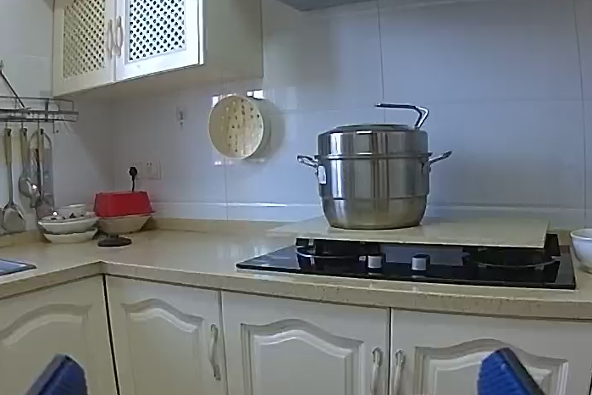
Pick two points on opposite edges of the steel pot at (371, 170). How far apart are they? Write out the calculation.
Physical span ≈ 28.3 cm
Edges: (322, 203), (427, 149)
Span in pixels = √((427 - 322)² + (203 - 149)²) = 118 px
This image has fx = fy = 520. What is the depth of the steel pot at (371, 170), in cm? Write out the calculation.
Depth = focal length · physical span / span in pixels = 520 · 28.3 / 118 = 124.7 cm
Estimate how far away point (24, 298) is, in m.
1.102
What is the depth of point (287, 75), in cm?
161.7
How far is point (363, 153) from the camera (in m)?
1.171
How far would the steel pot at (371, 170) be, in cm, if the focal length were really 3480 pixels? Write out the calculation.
Depth = focal length · physical span / span in pixels = 3480 · 28.3 / 118 = 834.6 cm
